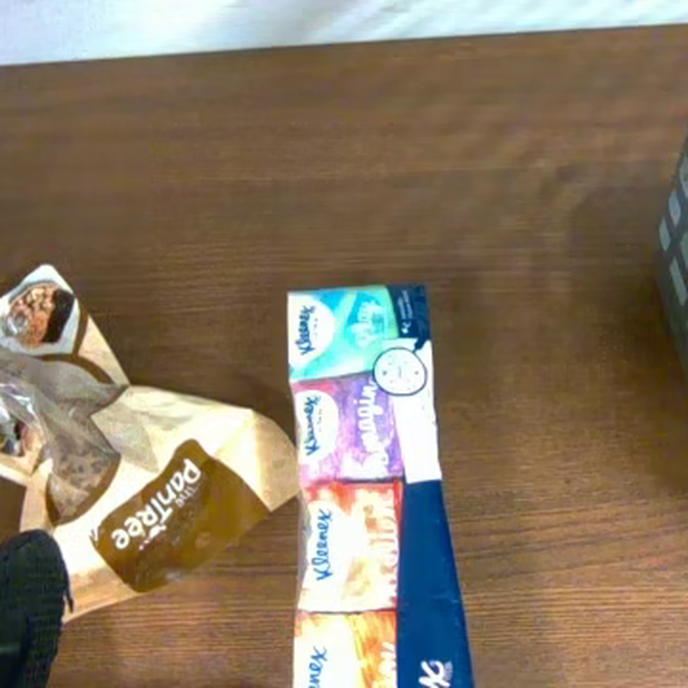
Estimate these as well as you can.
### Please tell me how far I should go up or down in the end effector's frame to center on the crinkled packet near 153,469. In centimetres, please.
Move 11.3 cm down.

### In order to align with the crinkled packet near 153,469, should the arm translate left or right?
I'm going with left.

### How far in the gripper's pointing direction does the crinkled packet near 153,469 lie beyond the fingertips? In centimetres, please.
Something like 17.1 cm.

